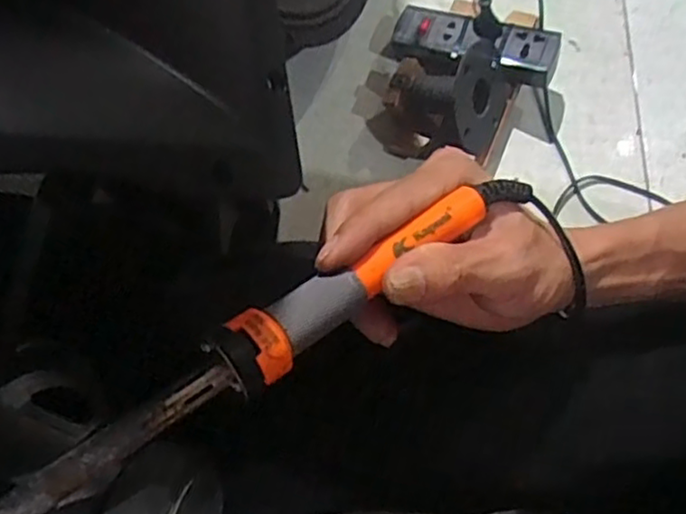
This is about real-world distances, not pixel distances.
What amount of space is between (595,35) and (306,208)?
384mm

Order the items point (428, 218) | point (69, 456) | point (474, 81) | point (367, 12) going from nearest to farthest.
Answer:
1. point (69, 456)
2. point (428, 218)
3. point (474, 81)
4. point (367, 12)

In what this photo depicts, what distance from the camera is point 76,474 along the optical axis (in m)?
0.21

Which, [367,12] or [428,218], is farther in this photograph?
[367,12]

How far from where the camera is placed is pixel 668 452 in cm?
35.4

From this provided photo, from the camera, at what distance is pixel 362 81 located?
2.540 ft

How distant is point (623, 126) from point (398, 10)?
11.30 inches

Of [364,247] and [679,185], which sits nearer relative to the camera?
[364,247]

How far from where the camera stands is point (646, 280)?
13.63 inches

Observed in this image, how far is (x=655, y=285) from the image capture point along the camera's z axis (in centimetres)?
35.1

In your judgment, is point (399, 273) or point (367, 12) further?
point (367, 12)

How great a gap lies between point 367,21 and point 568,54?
235 millimetres

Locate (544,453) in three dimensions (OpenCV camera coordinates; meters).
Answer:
(0.099, 0.096, 0.330)

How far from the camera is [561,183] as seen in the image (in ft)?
2.39

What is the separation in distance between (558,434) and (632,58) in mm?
593

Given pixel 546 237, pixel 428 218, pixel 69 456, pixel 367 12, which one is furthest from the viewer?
pixel 367 12

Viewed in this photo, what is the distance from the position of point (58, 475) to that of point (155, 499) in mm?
38

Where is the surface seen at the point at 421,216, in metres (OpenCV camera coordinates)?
(0.030, -0.016, 0.265)

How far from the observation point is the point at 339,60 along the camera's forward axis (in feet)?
2.53

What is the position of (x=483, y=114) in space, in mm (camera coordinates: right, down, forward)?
(142, -144, 698)

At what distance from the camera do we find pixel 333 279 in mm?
246

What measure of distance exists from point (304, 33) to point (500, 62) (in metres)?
0.20

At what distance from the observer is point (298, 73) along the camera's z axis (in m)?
0.76
